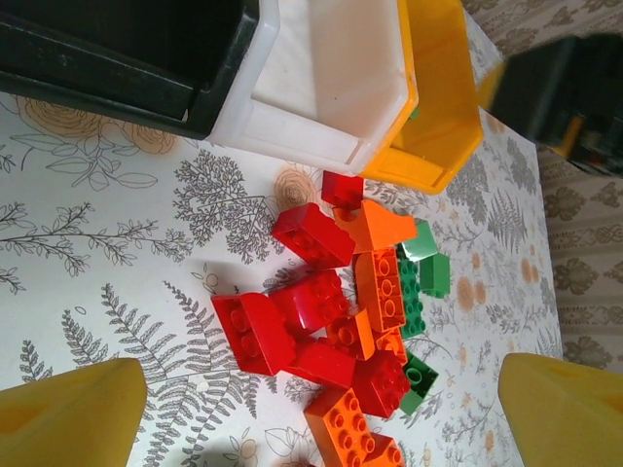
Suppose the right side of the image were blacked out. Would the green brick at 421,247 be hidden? yes
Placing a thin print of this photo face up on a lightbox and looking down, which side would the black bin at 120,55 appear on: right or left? left
